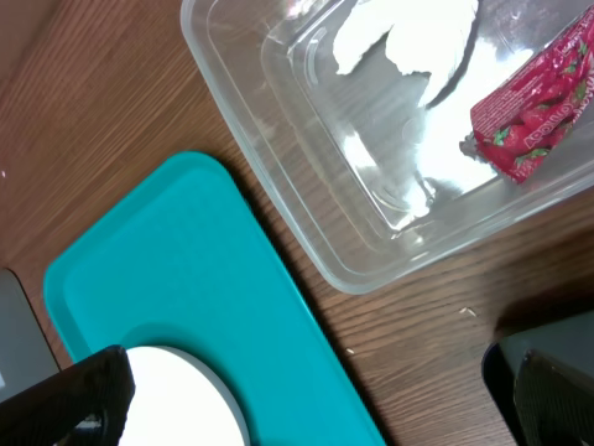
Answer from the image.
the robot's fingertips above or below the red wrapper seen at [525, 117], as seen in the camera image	Below.
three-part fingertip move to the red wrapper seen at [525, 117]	0.11 m to the right, 0.03 m up, 0.15 m forward.
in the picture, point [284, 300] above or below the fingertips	Above.
